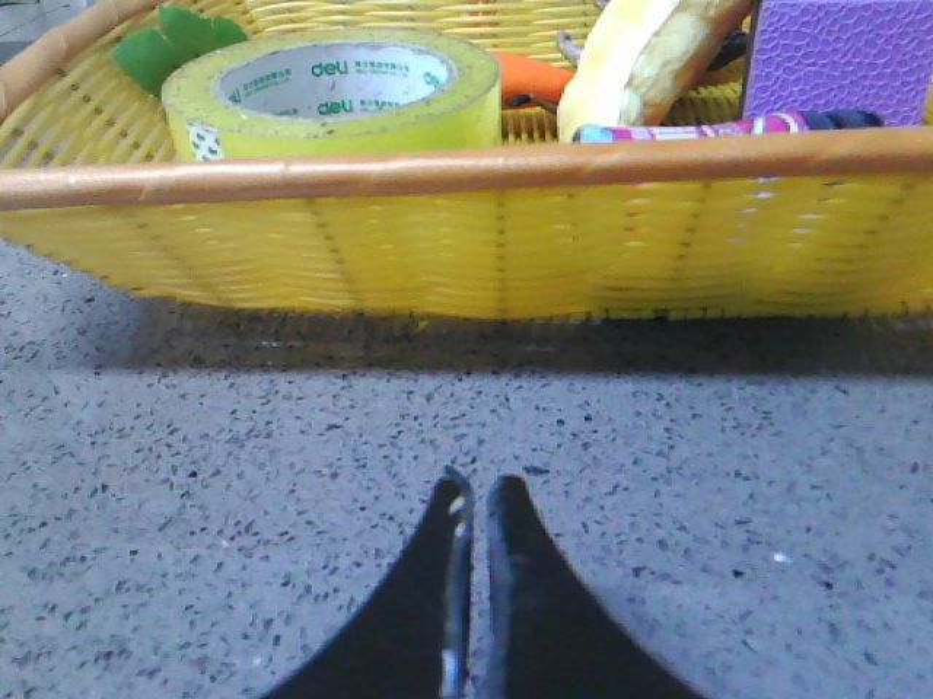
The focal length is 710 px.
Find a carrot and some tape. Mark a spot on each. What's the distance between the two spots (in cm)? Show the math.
Carrot: pixel (532, 80), depth: about 31.3 cm
Tape: pixel (333, 91), depth: about 28.9 cm
Difference across the image: about 8.3 cm
Depth difference = 31.3 - 28.9 = 2.4 cm
Distance = sqrt(difference across the image^2 + depth difference^2) = sqrt(8.3^2 + 2.4^2) = 8.6 cm
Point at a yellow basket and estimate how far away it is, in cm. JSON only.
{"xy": [439, 235], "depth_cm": 17.5}
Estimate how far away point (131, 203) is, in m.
0.17
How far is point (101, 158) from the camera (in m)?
0.25
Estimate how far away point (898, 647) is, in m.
0.14
